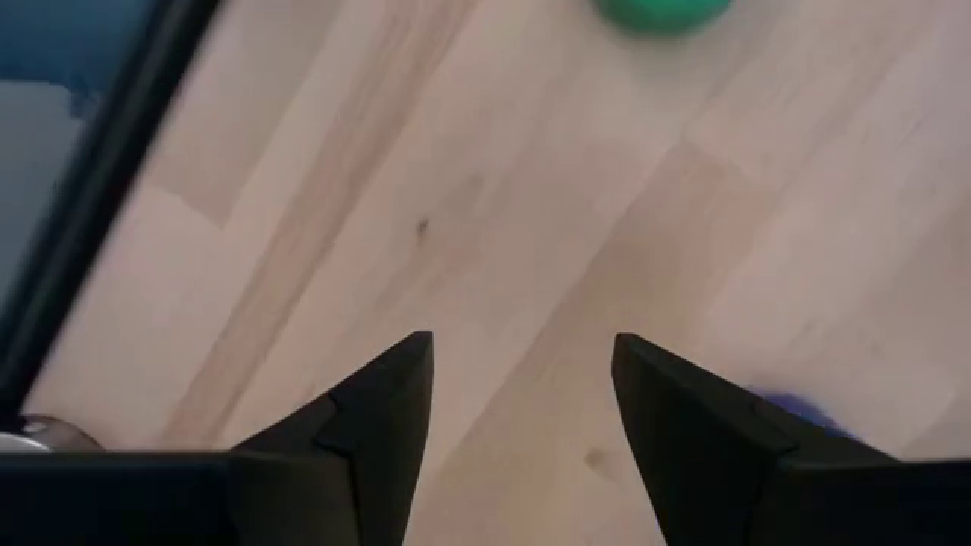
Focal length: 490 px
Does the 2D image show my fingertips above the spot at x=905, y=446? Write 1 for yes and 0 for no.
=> 1
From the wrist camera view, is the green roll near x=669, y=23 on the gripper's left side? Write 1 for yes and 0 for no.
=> 0
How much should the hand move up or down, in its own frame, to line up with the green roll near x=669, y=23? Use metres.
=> 0.077 metres up
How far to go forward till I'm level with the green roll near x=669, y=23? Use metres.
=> 0.087 metres
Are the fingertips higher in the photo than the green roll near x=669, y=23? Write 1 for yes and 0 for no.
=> 0
